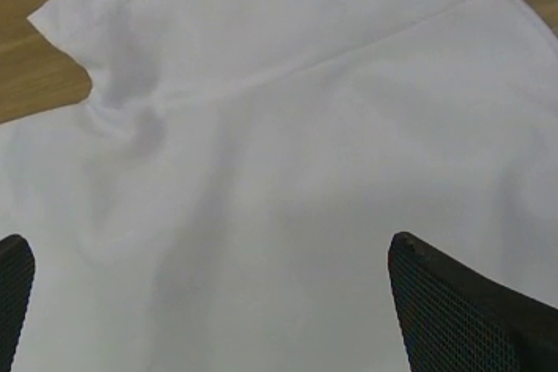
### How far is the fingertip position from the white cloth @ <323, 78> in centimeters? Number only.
13.0

